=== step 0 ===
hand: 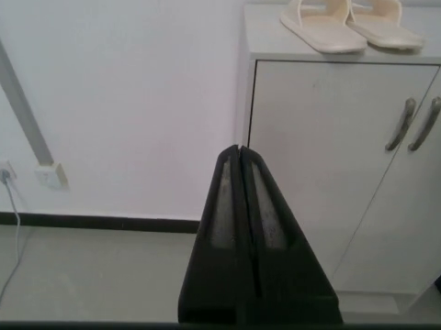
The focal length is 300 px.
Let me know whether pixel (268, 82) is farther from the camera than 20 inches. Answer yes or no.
No.
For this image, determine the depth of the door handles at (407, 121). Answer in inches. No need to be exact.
Approximately 16 inches.
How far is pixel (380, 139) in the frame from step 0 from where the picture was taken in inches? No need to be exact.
Approximately 18 inches.
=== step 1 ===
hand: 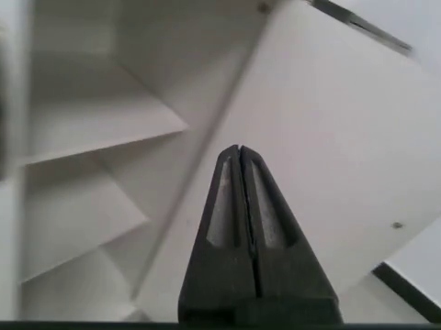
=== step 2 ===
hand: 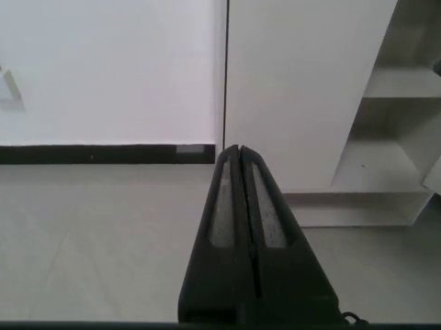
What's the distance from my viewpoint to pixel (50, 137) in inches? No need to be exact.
Approximately 30 inches.
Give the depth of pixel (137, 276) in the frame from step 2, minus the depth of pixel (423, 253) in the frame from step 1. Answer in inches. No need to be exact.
-15 inches.
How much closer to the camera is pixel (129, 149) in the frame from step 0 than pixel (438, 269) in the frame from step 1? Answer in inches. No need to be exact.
8 inches.
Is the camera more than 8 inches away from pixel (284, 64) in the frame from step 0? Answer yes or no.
Yes.
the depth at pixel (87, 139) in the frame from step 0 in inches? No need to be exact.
Approximately 29 inches.
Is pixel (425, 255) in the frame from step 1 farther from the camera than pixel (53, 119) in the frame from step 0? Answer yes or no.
Yes.
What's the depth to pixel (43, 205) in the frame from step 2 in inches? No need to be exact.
Approximately 28 inches.
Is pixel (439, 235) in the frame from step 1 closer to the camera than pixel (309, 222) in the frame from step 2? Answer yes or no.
No.
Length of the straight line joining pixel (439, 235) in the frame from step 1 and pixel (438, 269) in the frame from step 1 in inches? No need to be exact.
Approximately 5 inches.
